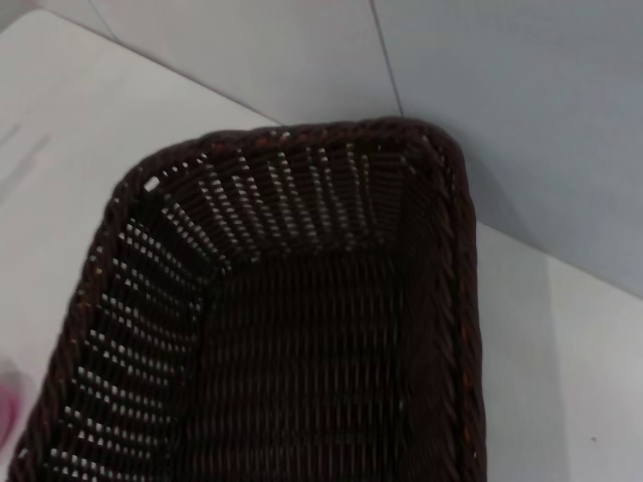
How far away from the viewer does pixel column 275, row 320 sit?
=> Roughly 39.2 centimetres.
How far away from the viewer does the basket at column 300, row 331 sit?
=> Roughly 38.2 centimetres.
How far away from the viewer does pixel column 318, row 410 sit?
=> Roughly 35.0 centimetres.
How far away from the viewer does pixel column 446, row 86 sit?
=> Roughly 30.6 centimetres.
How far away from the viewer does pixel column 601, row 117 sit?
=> Roughly 24.7 centimetres.
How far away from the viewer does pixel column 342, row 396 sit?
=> Roughly 35.1 centimetres.
